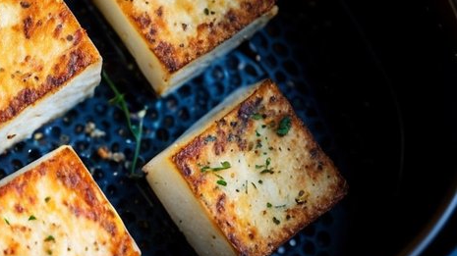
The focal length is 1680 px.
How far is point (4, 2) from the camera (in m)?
0.55
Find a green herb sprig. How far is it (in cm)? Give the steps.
Pixel: (130, 120)
Opposite edges: (107, 74), (136, 174)
Span in pixels = √((136 − 107)² + (174 − 74)²) = 104 px
Real span ≈ 3.5 cm
Depth = focal length × real span ÷ span in pixels = 1680 × 3.5 ÷ 104 = 56.5 cm
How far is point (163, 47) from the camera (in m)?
0.55
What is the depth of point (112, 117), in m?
0.57
